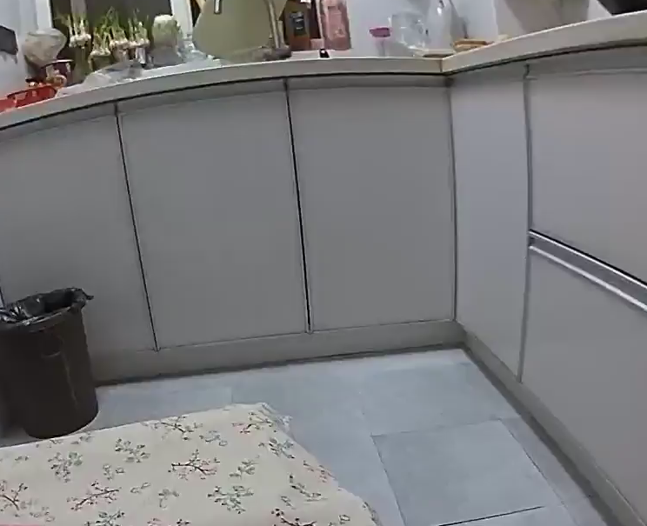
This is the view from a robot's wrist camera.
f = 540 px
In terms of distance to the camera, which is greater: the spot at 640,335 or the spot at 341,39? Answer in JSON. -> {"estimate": "spot at 341,39"}
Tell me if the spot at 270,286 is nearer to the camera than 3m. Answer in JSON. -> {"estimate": true}
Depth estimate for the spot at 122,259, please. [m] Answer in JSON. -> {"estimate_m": 1.28}
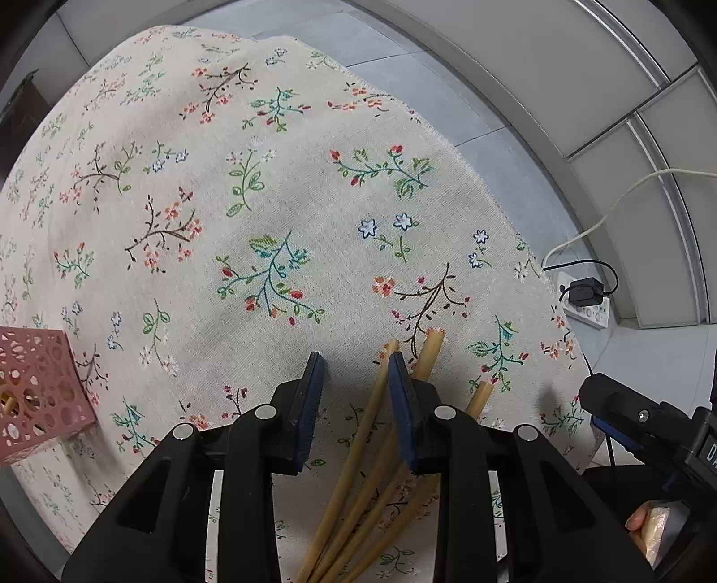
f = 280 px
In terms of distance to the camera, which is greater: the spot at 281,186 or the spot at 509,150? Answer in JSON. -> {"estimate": "spot at 509,150"}
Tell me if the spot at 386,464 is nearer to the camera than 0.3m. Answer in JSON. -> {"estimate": true}
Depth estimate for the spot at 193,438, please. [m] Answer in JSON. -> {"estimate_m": 0.06}
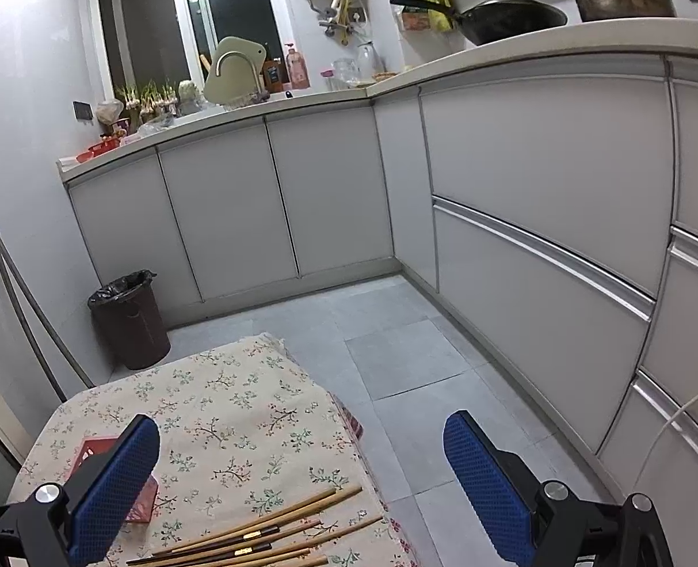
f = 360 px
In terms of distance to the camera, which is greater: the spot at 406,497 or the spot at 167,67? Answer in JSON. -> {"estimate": "spot at 167,67"}
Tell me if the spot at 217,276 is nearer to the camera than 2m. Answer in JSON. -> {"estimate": true}
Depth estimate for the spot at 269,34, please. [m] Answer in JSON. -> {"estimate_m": 1.59}
